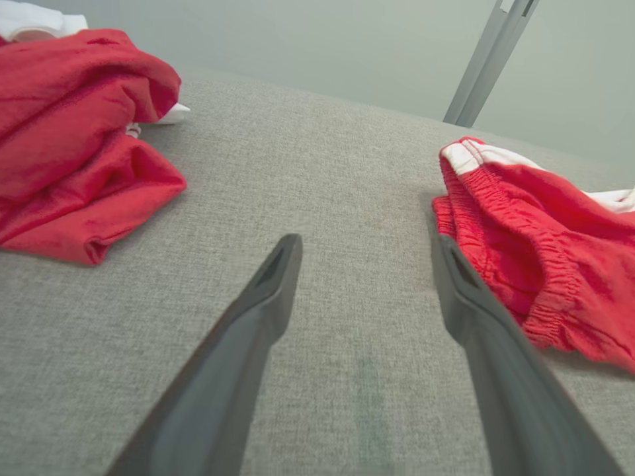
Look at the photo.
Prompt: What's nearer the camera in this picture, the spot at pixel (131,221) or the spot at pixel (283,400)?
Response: I'd say the spot at pixel (283,400).

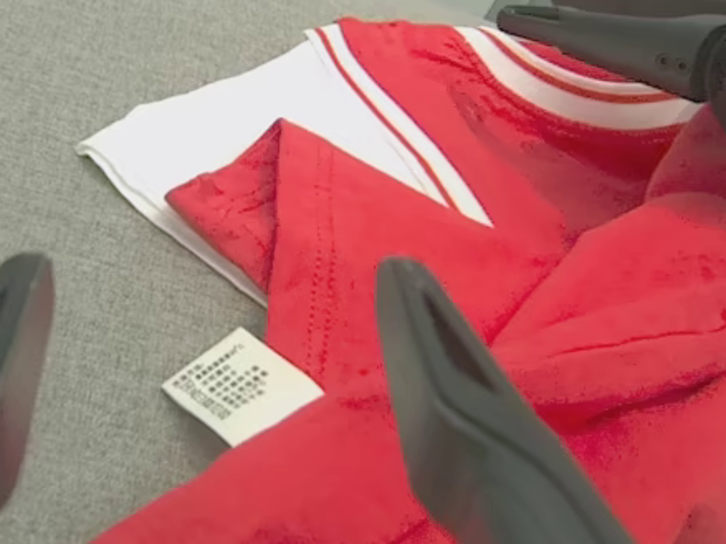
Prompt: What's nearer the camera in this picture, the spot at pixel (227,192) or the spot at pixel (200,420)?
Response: I'd say the spot at pixel (200,420).

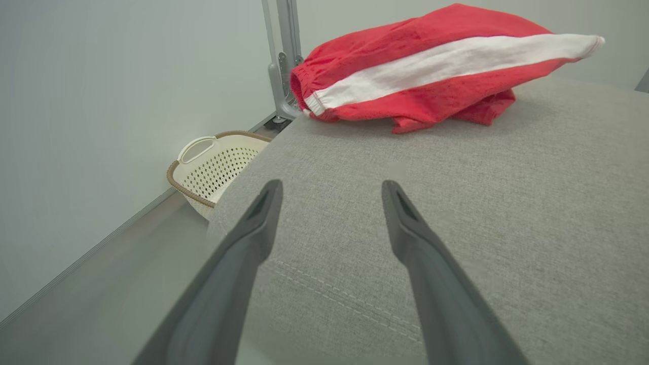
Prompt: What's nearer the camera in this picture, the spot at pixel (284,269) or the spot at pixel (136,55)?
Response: I'd say the spot at pixel (284,269).

